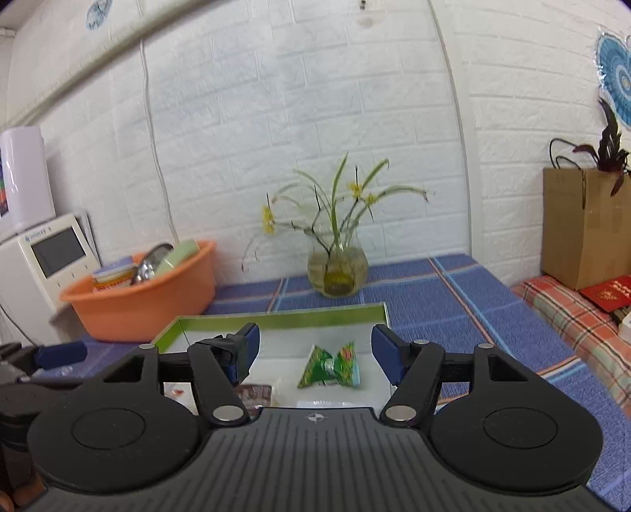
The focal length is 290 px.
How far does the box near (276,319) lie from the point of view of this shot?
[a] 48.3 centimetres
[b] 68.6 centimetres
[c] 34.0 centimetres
[c]
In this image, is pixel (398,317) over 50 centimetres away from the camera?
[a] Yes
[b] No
[b]
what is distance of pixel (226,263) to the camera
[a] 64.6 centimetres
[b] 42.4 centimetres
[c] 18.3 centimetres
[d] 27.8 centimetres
[a]
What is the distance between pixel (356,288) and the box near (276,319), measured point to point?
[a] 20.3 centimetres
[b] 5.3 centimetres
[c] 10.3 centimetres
[a]
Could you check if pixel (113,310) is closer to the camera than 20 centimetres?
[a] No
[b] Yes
[a]
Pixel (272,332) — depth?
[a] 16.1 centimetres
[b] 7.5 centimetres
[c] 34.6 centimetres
[c]
